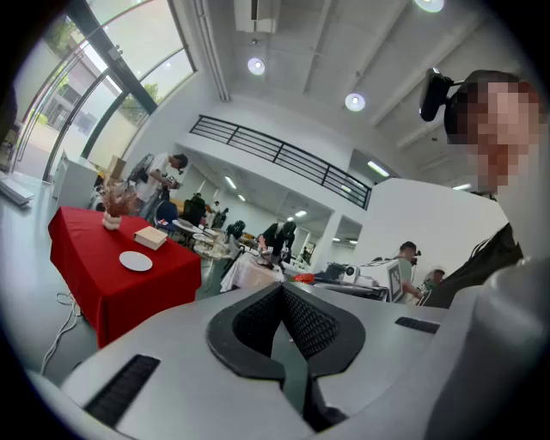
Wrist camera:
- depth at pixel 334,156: 144.2 inches
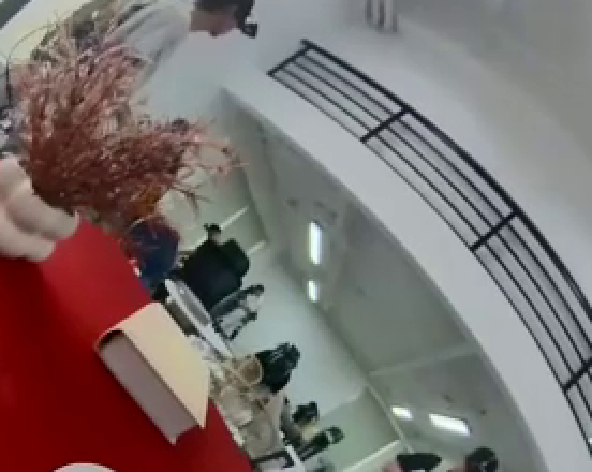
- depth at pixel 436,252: 125.6 inches
